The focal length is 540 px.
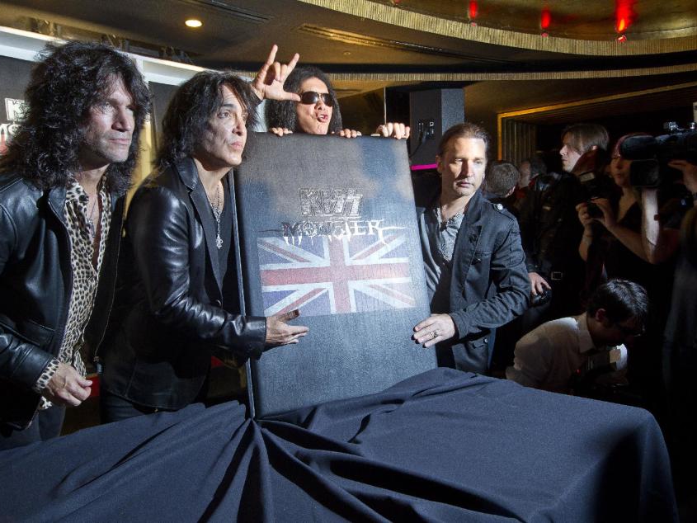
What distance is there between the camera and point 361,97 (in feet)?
22.7

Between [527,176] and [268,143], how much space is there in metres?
4.43

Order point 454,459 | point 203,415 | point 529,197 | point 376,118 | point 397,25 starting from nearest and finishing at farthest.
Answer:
point 454,459 → point 203,415 → point 529,197 → point 397,25 → point 376,118

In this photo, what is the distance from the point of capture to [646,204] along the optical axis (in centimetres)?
208

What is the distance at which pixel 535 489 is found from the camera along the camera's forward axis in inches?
36.6

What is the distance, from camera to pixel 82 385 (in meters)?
1.25

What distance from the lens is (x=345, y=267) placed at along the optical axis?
61.1 inches

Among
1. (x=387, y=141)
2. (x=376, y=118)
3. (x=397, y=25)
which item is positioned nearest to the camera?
(x=387, y=141)

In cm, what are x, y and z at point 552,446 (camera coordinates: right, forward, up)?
(41, 109, -37)

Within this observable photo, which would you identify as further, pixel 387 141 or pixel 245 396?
pixel 387 141

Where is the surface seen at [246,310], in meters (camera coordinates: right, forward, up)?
(-0.27, 1.43, -0.13)

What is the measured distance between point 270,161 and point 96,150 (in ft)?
1.51

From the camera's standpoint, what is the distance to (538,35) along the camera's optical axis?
5.59 meters

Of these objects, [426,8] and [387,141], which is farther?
[426,8]

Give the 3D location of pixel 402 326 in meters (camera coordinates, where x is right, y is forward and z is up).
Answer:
(0.15, 1.55, -0.19)

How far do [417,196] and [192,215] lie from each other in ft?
3.32

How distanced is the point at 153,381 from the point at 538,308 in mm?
2580

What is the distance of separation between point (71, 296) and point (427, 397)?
0.91 meters

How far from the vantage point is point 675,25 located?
19.6 feet

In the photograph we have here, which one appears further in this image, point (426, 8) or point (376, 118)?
point (376, 118)

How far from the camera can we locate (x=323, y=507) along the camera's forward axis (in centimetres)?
88

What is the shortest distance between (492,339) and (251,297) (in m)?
1.06

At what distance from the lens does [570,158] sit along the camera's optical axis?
3452 millimetres
